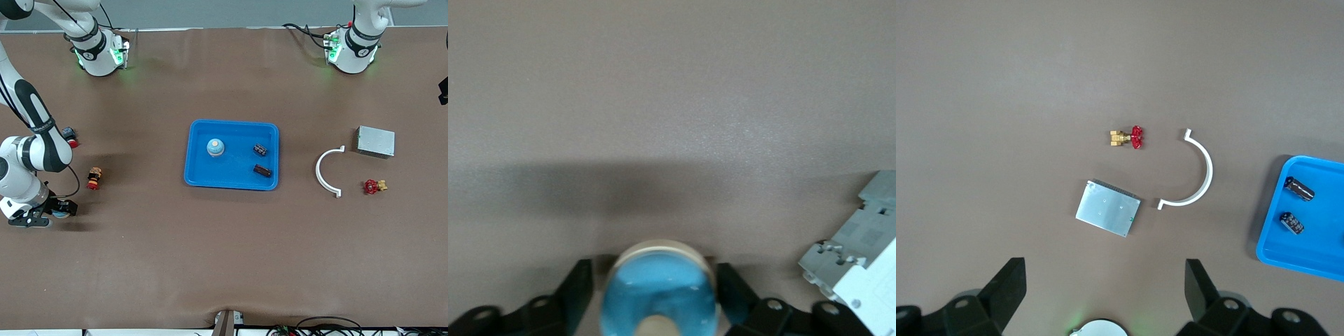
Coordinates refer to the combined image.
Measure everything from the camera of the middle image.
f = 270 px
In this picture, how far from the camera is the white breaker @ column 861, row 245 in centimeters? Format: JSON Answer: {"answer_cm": 13.3}
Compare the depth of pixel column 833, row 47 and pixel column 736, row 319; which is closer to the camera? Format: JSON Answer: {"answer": "pixel column 736, row 319"}
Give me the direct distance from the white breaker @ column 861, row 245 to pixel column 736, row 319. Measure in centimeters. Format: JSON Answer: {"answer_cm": 8.4}
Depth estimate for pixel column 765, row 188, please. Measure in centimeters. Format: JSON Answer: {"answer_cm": 15.4}
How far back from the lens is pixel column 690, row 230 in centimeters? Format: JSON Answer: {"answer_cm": 15.4}
